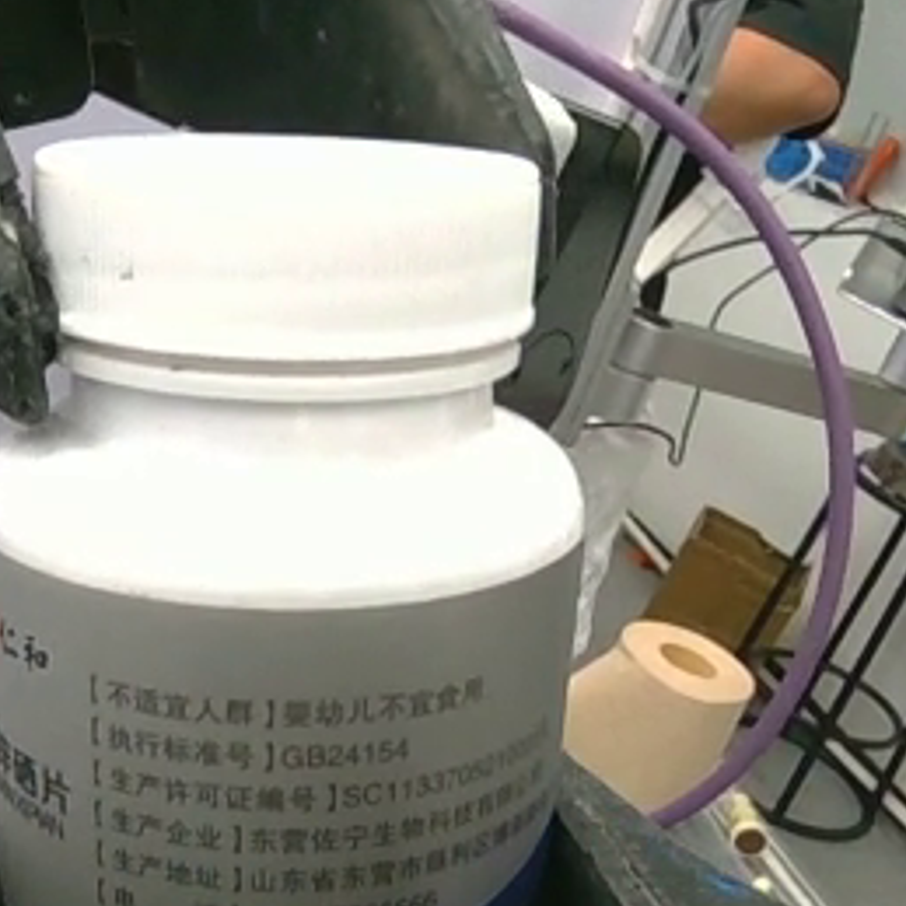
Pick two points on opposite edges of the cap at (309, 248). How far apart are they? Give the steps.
Actual span ≈ 3.6 cm
Opposite edges: (47, 248), (536, 248)
Apparent span = 536 - 47 = 489 px
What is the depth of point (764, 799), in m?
2.600
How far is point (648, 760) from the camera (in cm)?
91.0
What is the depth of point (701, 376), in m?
0.774
